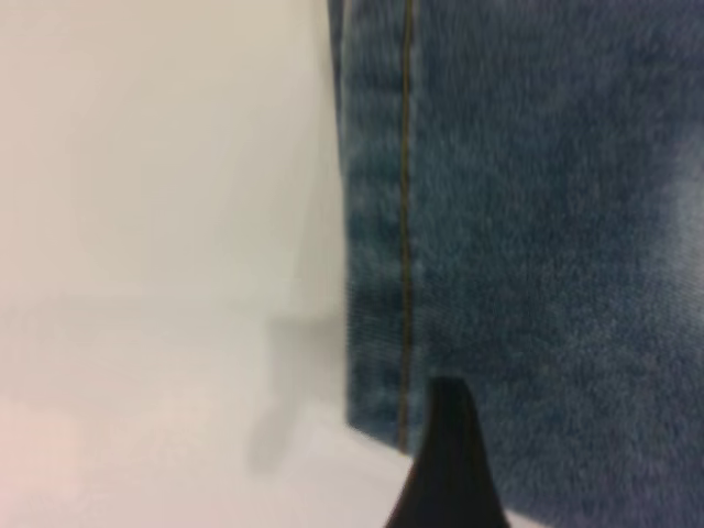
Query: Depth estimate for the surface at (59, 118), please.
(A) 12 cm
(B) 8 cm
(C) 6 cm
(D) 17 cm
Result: D
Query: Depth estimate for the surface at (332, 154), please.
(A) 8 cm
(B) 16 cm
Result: B
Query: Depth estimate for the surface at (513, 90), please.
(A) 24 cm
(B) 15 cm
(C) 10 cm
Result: B
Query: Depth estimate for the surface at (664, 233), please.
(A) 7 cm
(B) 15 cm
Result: B
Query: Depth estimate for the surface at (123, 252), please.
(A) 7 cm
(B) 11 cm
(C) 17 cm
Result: C
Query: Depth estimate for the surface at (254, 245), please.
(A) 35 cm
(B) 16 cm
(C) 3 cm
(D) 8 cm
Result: B
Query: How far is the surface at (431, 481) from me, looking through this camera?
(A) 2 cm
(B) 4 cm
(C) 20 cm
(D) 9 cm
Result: D
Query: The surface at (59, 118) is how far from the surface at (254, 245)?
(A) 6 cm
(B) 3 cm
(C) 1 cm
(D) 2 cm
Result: A
